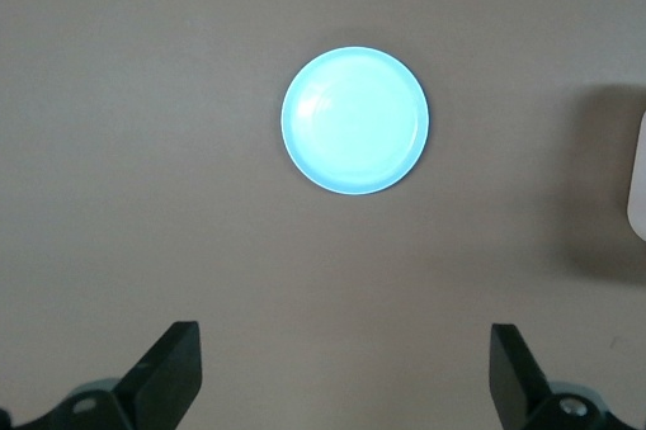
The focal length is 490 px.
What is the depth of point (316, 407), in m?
0.663
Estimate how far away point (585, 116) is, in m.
0.635
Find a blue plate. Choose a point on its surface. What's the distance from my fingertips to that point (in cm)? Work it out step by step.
Where the fingertips would meet: at (345, 351), depth ≈ 16.4 cm
Blue plate: at (355, 108), depth ≈ 63.5 cm
Ahead = object depth − fingertip depth = 63.5 − 16.4 = 47.1 cm
Right of the fingertips ≈ -1.5 cm
Down from the fingertips ≈ -13.5 cm
Distance = √(ahead² + right² + down²) = √(47.1² + (-1.5)² + (-13.5)²) = 49.0 cm
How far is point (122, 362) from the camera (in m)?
0.664
